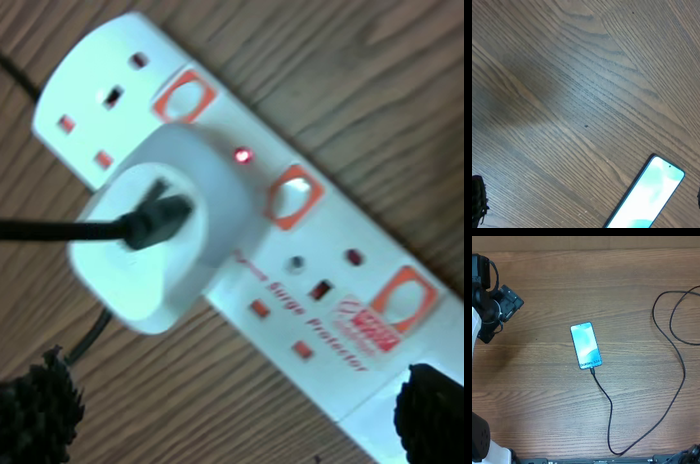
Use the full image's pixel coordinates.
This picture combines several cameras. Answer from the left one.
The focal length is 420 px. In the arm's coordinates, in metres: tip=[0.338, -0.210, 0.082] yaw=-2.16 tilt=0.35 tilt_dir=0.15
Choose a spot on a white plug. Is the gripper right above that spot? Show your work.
White plug: pixel (143, 284)
Where the gripper would land: (288, 297)
Offset right in the picture ≈ -0.040 m
Offset up in the picture ≈ 0.012 m
Picture right, in the arm's axes = (cos(yaw), sin(yaw)) = (cos(-2.16), sin(-2.16)) = (-0.556, -0.831)
Picture up, in the arm's axes = (-sin(yaw), cos(yaw)) = (0.831, -0.556)
Move = offset right · picture right + offset up · picture up = -0.040 · (-0.556, -0.831) + 0.012 · (0.831, -0.556) = (0.032, 0.027) m
Goal = tip + move = (0.338, -0.210) + (0.032, 0.027) = (0.370, -0.183) m
Length of the move = √(0.032² + 0.027²) = 0.042 m
Lined up (within 0.02 m)? 0.042 ≥ 0.02, so no
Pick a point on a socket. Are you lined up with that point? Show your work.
Socket: pixel (355, 279)
Where the gripper would land: (288, 297)
Offset right in the picture ≈ 0.023 m
Offset up in the picture ≈ 0.008 m
Picture right, in the arm's axes = (cos(yaw), sin(yaw)) = (cos(-2.16), sin(-2.16)) = (-0.556, -0.831)
Picture up, in the arm's axes = (-sin(yaw), cos(yaw)) = (0.831, -0.556)
Move = offset right · picture right + offset up · picture up = 0.023 · (-0.556, -0.831) + 0.008 · (0.831, -0.556) = (-0.006, -0.024) m
Goal = tip + move = (0.338, -0.210) + (-0.006, -0.024) = (0.332, -0.234) m
Length of the move = √((-0.006)² + (-0.024)²) = 0.025 m
Lined up (within 0.02 m)? 0.025 ≥ 0.02, so no
